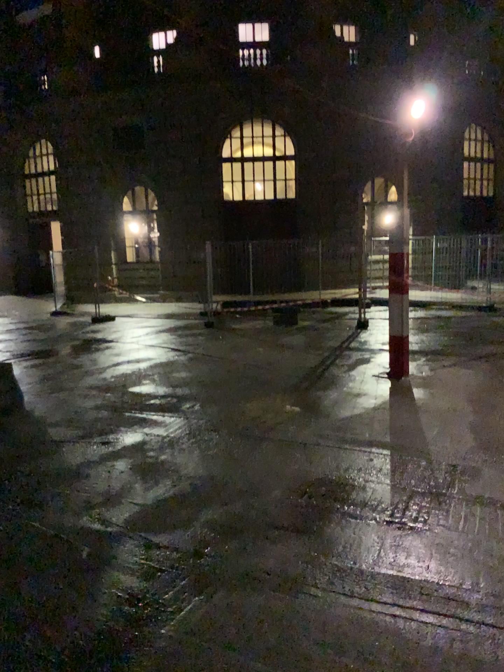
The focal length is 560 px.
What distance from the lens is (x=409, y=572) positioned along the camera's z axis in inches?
101

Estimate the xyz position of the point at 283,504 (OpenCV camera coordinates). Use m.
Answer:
(0.19, 1.04, 3.33)

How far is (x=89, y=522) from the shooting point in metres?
3.12

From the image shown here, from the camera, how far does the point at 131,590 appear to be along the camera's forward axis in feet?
8.05

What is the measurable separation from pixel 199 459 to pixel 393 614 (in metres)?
2.08

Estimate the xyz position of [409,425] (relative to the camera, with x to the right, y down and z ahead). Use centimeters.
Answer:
(135, 82, 477)

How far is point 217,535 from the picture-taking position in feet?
9.70

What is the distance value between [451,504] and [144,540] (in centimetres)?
176

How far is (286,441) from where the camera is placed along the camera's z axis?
4469mm

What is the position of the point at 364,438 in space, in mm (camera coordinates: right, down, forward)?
(910, 877, 4473)

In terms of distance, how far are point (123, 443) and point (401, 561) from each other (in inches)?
98.6

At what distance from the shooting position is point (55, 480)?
374 cm

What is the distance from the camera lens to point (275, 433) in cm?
466

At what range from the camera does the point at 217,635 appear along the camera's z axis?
2.15 meters

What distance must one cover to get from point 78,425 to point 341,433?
2.29 meters

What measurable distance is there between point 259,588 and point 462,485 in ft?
5.49

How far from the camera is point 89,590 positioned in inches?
96.7
